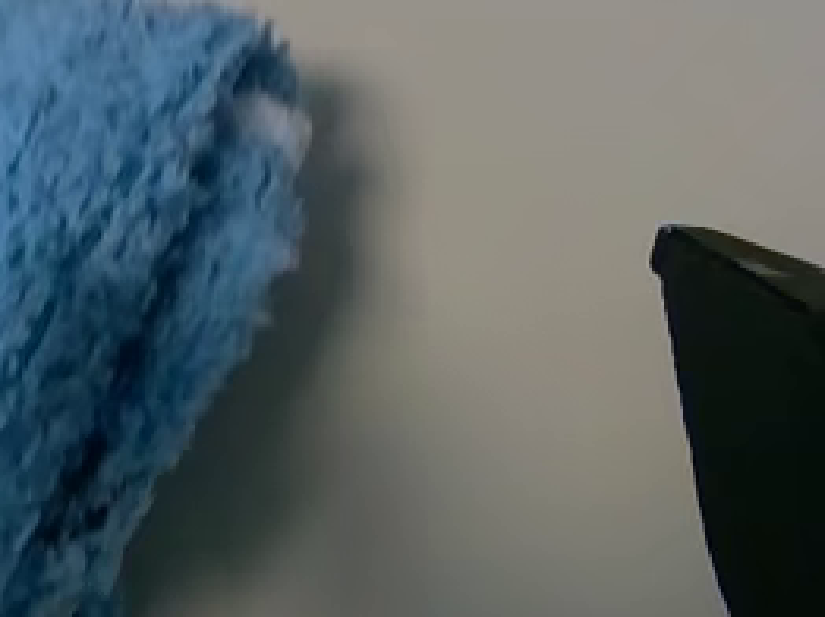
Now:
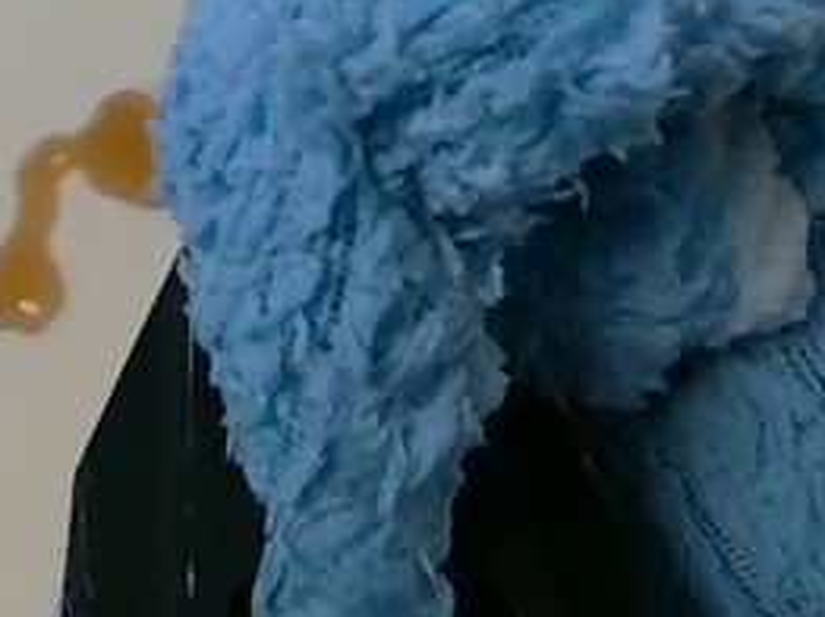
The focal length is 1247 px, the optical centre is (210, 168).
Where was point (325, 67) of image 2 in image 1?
moved
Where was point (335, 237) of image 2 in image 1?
moved
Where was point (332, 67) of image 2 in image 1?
moved
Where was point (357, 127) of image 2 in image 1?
moved
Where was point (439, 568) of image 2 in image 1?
on the gripper
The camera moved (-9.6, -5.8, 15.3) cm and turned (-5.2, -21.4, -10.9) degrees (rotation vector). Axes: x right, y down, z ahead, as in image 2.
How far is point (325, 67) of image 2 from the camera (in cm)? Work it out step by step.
Same point in image 1: it moved, so can't triangulate
Depth ≈ 7.8 cm
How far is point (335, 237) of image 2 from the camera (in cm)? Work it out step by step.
Same point in image 1: it moved, so can't triangulate
Depth ≈ 7.8 cm
